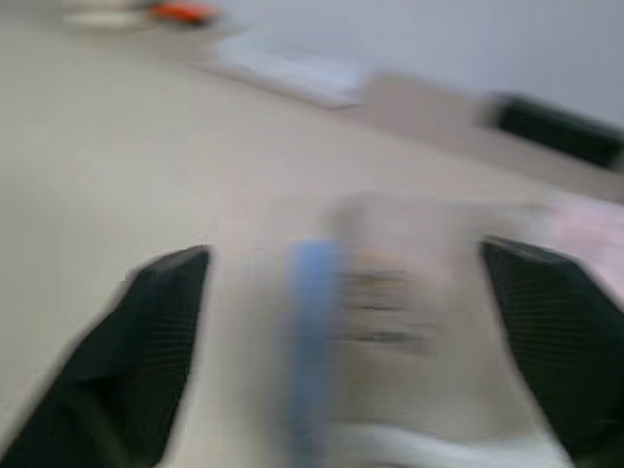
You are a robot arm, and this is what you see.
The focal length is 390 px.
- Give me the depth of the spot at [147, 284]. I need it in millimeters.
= 71
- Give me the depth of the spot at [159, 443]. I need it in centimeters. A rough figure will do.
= 7
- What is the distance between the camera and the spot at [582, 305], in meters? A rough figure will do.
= 0.07
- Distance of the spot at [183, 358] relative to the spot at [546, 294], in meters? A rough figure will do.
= 0.07
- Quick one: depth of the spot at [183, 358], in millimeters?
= 79
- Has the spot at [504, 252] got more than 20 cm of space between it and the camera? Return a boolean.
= False
